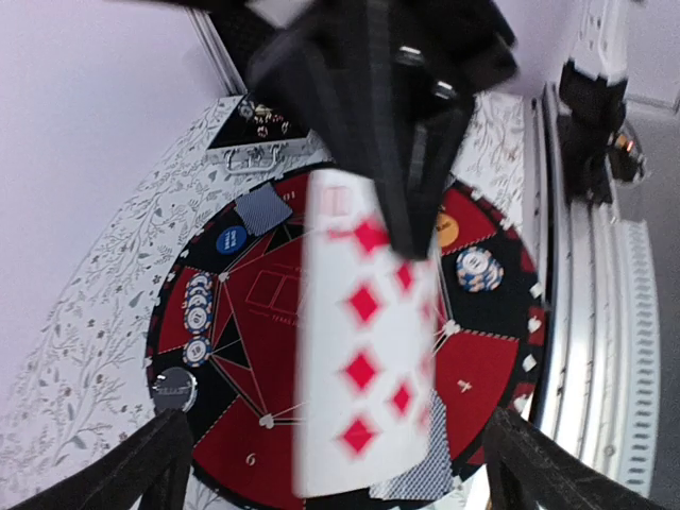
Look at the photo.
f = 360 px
- pixel <134, 51> z distance from camera: 59.7 centimetres
- the blue disc at pixel <231, 240> z-depth: 49.2 centimetres
- closer to viewer the card at pixel <367, 351> vs the dark disc at pixel <173, 390>: the card
- pixel <604, 420> depth (from camera): 25.1 centimetres
- viewer distance to pixel <237, 128>: 64.1 centimetres
- pixel <86, 369> camera depth: 41.7 centimetres
